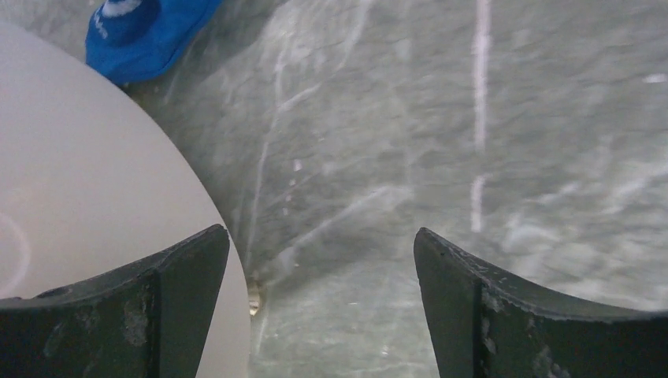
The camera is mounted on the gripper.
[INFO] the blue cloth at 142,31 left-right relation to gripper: left
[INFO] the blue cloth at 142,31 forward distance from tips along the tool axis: 0.117 m
